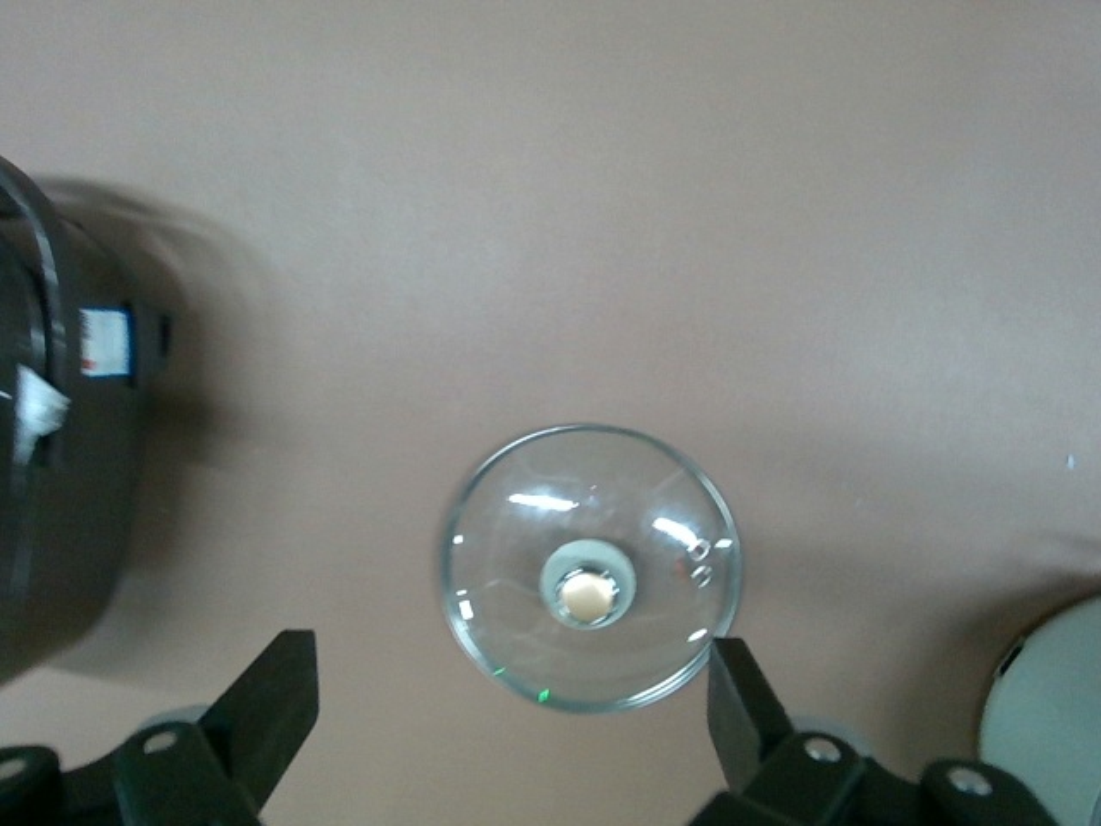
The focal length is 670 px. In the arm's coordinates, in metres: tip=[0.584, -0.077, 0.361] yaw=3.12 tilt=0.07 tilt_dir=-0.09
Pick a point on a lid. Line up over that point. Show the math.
Lid: pixel (590, 568)
Spot straight below the gripper: (576, 459)
Error right in the picture ≈ 0.012 m
Error up in the picture ≈ -0.073 m
Picture right, in the arm's axes = (cos(yaw), sin(yaw)) = (cos(3.12), sin(3.12)) = (-1.000, 0.022)
Picture up, in the arm's axes = (-sin(yaw), cos(yaw)) = (-0.022, -1.000)
Move = error right × picture right + error up × picture up = 0.012 × (-1.000, 0.022) + (-0.073) × (-0.022, -1.000) = (-0.010, 0.073) m
Target = tip + move = (0.584, -0.077) + (-0.010, 0.073) = (0.574, -0.004) m
Length of the move = √((-0.010)² + 0.073²) = 0.074 m
Lined up to begin with (within 0.02 m)? 0.074 ≥ 0.02, so no
